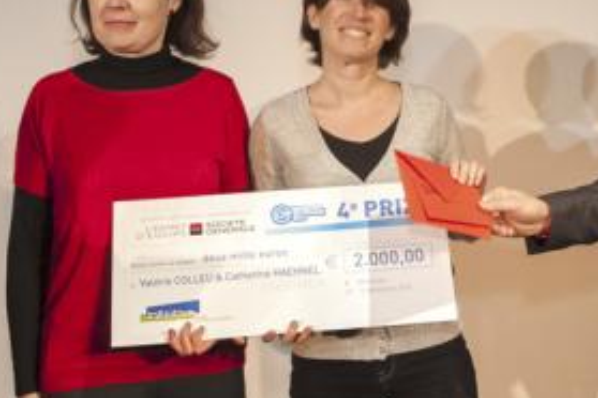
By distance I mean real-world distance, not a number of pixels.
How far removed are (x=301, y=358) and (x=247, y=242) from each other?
11.9 inches

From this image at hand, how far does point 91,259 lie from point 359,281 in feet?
1.78

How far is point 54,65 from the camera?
2.55 m

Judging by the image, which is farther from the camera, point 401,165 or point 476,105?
point 476,105

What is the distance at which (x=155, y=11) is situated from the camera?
177cm

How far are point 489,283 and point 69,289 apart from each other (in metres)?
1.46

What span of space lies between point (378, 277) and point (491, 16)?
1293 millimetres

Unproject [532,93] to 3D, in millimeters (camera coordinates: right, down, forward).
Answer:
(787, -356, 2678)

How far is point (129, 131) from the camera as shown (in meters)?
1.71

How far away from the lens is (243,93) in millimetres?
2604

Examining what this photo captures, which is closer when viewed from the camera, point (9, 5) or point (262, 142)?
point (262, 142)

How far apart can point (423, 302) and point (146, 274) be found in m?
0.57

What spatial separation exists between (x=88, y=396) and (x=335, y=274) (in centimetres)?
53

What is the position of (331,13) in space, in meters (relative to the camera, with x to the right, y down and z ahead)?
(0.07, -0.43, 1.87)

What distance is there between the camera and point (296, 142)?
1.80 meters

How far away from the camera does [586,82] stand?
106 inches

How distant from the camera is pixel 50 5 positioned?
99.6 inches

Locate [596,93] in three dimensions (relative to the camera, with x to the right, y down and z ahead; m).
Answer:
(1.02, -0.36, 2.71)

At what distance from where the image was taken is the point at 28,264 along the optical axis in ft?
5.57

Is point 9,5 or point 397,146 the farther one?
point 9,5

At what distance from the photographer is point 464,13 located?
2.65 meters
